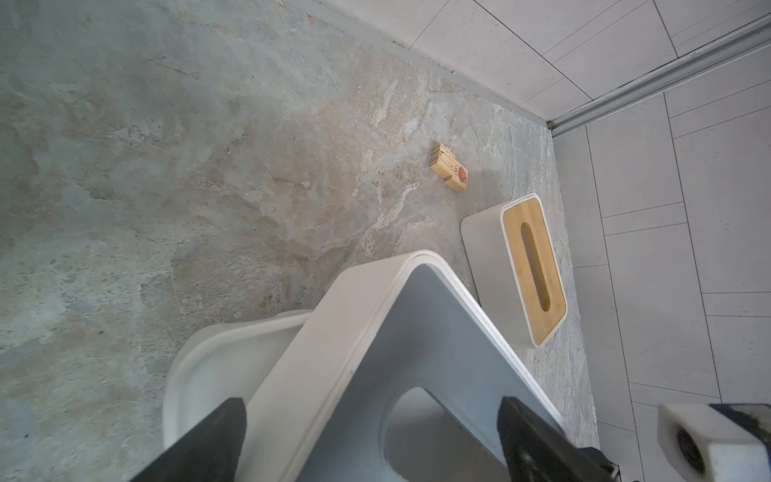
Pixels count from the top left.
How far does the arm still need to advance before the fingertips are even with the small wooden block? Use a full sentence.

In the gripper's forward direction, the gap from the tips to the small wooden block measures 29.8 cm.

